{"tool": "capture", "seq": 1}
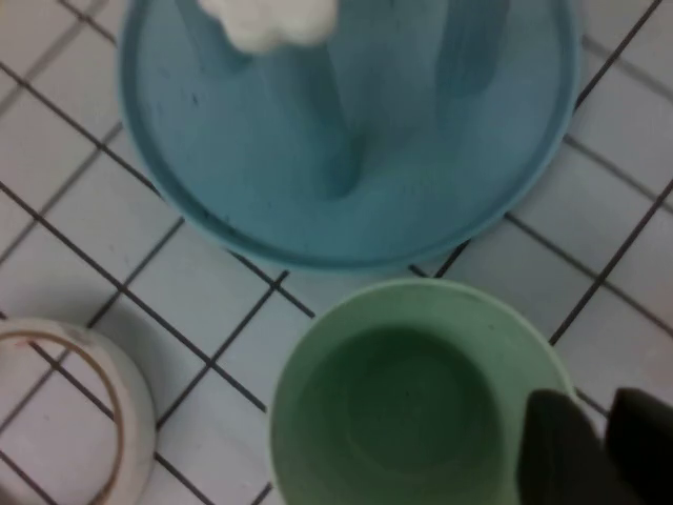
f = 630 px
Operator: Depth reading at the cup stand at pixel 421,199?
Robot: 0.259m
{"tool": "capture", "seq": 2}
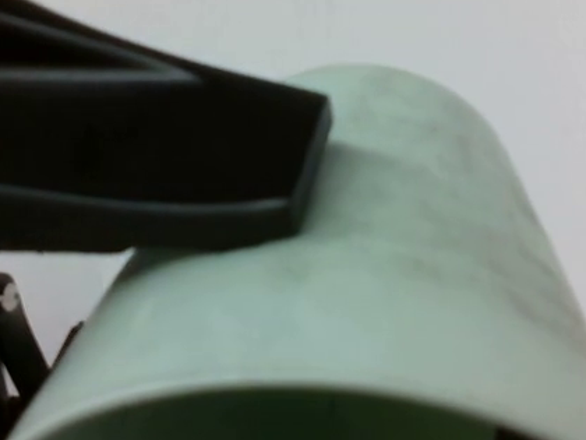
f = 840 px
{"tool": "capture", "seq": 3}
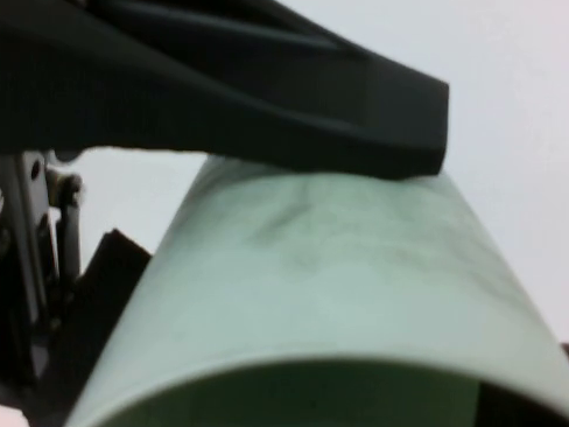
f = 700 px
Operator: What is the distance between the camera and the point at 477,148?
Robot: 0.491m
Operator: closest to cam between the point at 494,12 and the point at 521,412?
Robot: the point at 521,412
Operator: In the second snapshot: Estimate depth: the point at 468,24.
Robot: 0.510m
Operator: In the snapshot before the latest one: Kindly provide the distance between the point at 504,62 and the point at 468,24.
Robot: 0.031m
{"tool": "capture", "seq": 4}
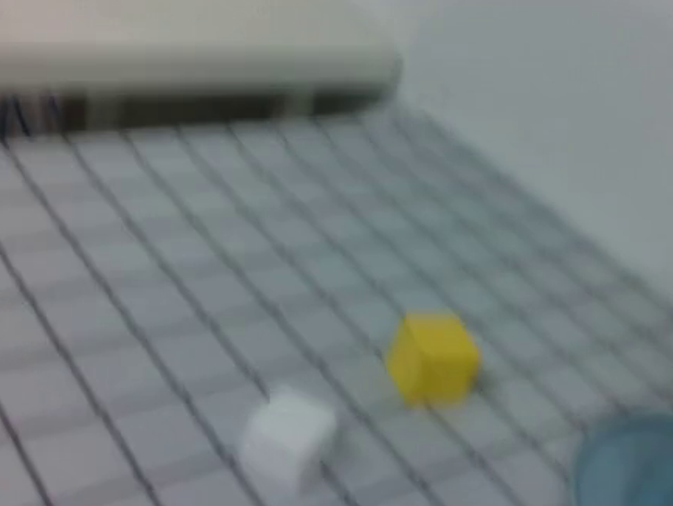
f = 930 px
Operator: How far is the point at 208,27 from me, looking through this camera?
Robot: 0.778m
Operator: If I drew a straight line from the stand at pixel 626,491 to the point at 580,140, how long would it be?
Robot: 0.315m
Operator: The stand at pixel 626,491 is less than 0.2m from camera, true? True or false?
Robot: false
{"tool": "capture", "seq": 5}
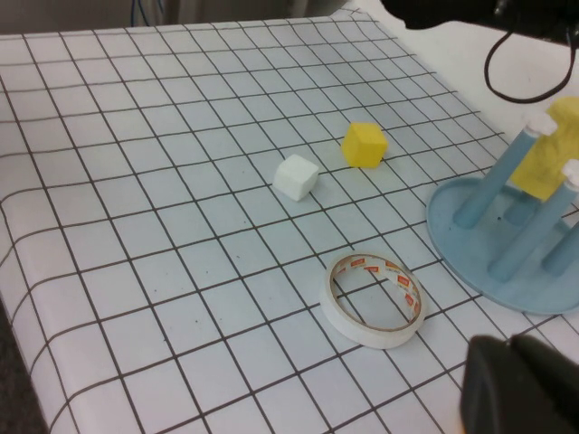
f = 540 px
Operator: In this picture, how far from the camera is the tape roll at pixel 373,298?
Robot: 0.475m
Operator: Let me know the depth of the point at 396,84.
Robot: 0.743m
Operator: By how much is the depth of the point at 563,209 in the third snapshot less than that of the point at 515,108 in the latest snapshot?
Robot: 0.232m
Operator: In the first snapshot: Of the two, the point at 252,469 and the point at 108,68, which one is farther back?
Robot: the point at 108,68
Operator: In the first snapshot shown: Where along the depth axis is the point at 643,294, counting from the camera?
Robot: 0.252m
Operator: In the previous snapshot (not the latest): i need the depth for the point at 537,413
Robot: 0.500m
